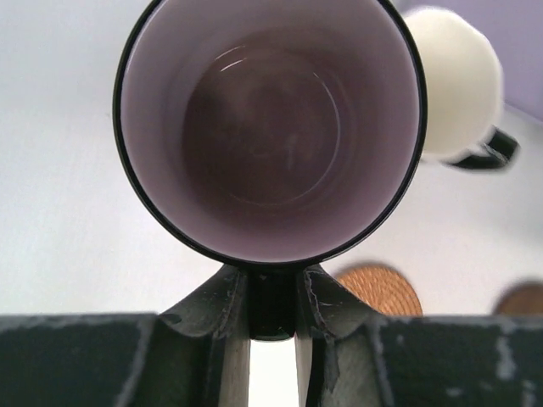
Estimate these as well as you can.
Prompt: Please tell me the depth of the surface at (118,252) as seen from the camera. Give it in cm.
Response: Around 27.3 centimetres.

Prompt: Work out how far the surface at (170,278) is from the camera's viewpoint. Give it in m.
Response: Looks like 0.280 metres.

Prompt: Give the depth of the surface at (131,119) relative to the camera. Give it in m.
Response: 0.096 metres.

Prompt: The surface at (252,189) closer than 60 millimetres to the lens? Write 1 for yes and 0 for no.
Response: 0

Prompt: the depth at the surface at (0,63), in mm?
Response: Its depth is about 261 millimetres.

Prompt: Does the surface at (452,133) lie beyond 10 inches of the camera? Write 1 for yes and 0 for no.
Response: 0

